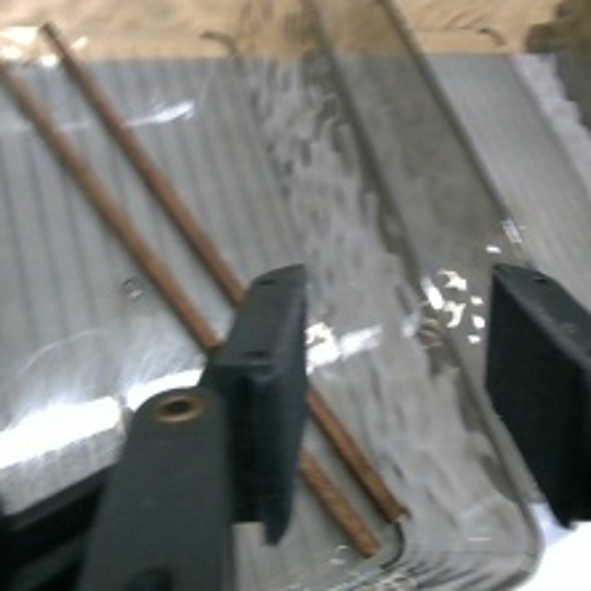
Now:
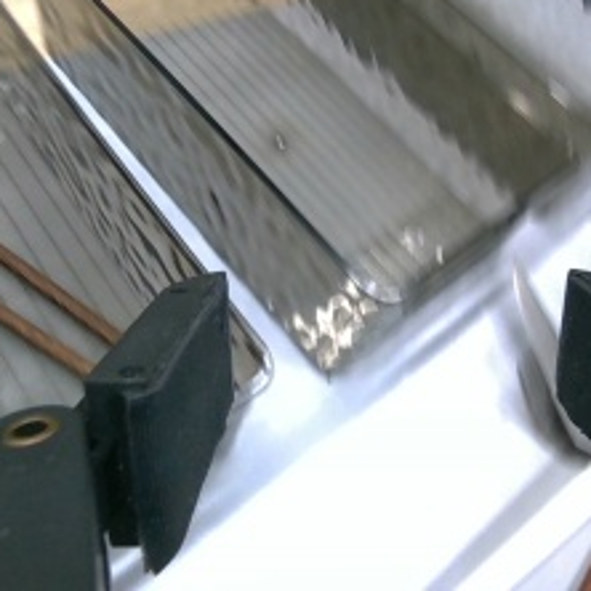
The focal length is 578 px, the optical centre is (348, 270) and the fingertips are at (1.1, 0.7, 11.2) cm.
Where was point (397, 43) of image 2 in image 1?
out of view
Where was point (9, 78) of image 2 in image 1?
[261, 67]
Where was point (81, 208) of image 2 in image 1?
[303, 237]
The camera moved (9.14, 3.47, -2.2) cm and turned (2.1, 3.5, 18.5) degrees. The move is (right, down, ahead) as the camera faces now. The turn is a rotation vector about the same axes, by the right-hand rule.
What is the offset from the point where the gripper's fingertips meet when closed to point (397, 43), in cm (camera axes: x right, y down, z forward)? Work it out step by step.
Match in image 1: out of view, so can't triangulate
Depth by eye ≈ 33.5 cm
Right of the camera = (x − centre x) × depth / focal length = (397 − 348) × 33.5 / 578 = 2.8 cm
Down from the camera = (y − centre y) × depth / focal length = (43 − 270) × 33.5 / 578 = -13.2 cm
Offset = (right, down, depth) − fingertips = (2.8, -13.2, 33.5) − (1.1, 0.7, 11.2) = (1.7, -13.9, 22.3) cm
Is that point where the fingertips would close? no
